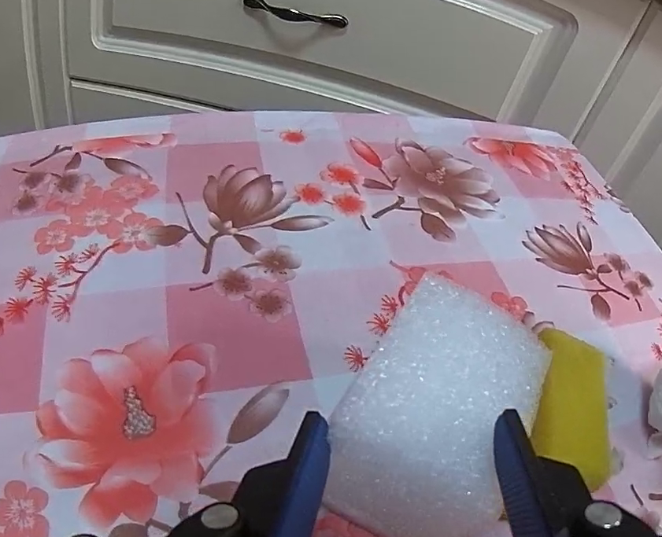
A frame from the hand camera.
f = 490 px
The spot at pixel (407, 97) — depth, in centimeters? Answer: Its depth is about 56.2 cm.
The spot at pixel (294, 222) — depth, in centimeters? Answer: Its depth is about 25.4 cm.
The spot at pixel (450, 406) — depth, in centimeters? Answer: Its depth is about 12.1 cm.
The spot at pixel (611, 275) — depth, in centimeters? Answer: Its depth is about 27.5 cm.
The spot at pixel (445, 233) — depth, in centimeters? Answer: Its depth is about 27.0 cm.
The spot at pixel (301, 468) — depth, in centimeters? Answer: Its depth is about 9.5 cm.
